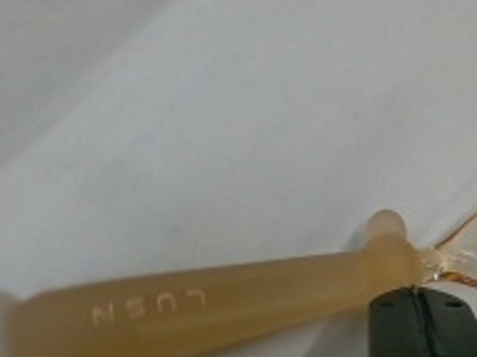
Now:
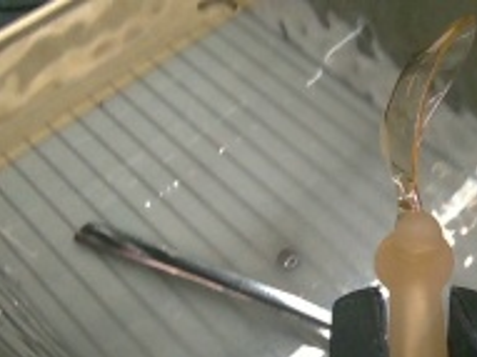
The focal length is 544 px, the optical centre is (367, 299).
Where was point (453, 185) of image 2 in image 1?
out of view
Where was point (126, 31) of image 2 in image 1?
out of view
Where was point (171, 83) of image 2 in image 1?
out of view
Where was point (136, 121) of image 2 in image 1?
out of view
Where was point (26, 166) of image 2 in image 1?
out of view
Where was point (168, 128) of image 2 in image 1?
out of view
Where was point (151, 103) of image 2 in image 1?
out of view
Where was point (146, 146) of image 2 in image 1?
out of view
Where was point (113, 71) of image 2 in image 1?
out of view
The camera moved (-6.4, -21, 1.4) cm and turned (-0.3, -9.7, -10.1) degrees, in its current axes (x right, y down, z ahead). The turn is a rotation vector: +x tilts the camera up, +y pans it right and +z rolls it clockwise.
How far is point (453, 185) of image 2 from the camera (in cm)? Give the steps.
In image 1: out of view, so can't triangulate
Depth ≈ 20.7 cm
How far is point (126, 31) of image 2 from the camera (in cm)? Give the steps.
In image 1: out of view, so can't triangulate
Depth ≈ 22.5 cm
